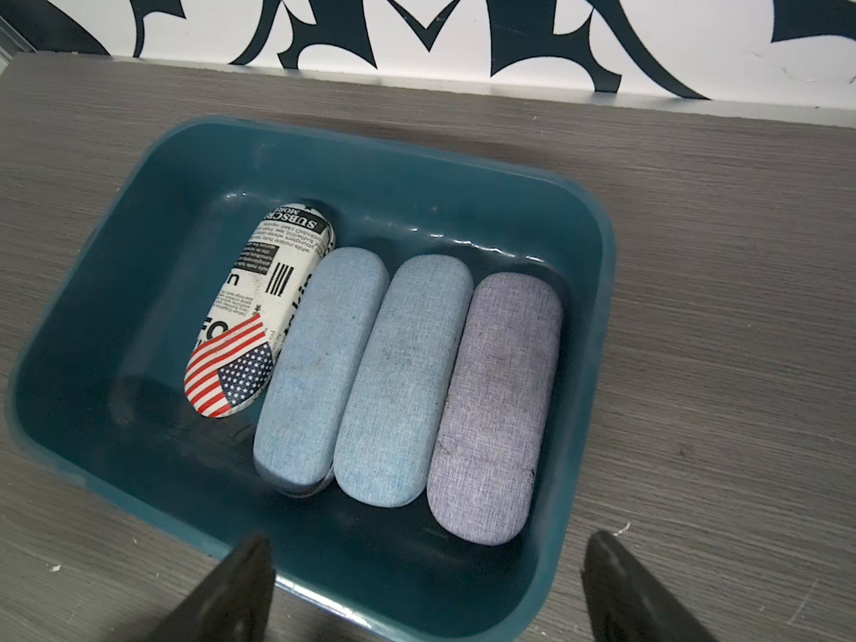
Relative to the end effector, the teal storage tray near x=101, y=416 falls on the left.
Only counting the approach direction, the teal storage tray near x=101, y=416 is forward of the fingertip plane by 17.1 cm.
